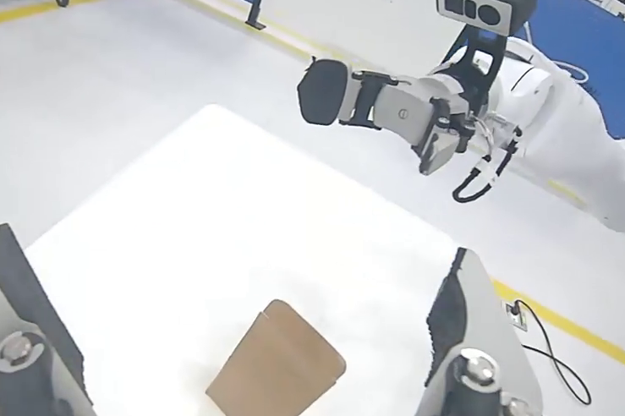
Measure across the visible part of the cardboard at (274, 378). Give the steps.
Real size ≈ 7.9 cm
Edges: (240, 341), (304, 409)
Apparent size = sqrt((304 - 240)^2 + (409 - 341)^2) = 93 px
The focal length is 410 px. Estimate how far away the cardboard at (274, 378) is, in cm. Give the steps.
Depth = focal length * real size / apparent size = 410 * 7.9 / 93 = 34.8 cm
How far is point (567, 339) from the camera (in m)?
1.732
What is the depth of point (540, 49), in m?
2.530
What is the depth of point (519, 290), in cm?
186.7
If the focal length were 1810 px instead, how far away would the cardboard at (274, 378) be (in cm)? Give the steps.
Depth = focal length * real size / apparent size = 1810 * 7.9 / 93 = 153.8 cm
